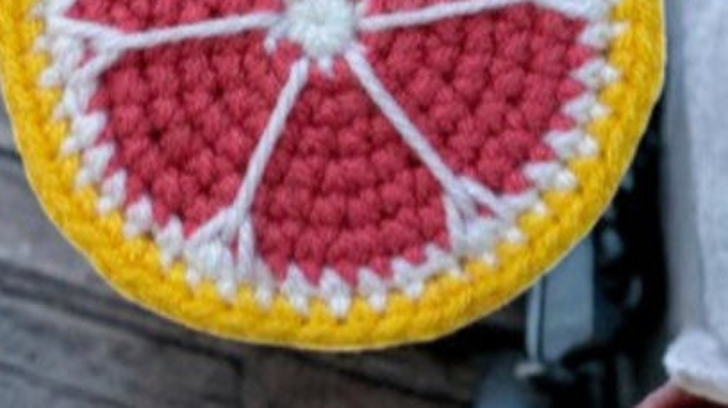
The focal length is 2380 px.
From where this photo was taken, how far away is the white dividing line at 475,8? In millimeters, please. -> 387 millimeters.
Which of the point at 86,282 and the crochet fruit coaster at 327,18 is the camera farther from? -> The point at 86,282.
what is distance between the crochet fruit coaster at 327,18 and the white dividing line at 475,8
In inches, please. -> 0.9 inches.
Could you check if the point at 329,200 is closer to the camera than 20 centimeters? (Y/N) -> N.
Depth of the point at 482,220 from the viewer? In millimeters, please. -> 386 millimeters.
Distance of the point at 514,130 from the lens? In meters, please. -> 0.388 meters.
